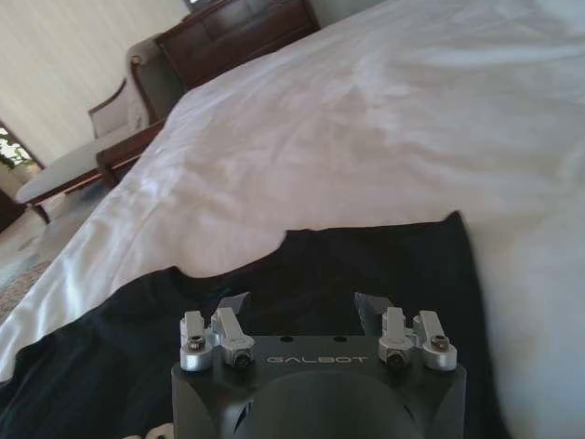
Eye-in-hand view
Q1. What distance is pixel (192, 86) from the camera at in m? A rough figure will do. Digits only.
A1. 2.9

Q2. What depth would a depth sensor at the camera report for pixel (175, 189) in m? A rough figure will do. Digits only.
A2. 0.7

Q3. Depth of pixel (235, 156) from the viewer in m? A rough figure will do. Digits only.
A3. 0.7

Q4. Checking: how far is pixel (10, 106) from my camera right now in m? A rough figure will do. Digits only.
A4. 3.6

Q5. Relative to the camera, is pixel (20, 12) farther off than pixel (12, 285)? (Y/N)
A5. Y

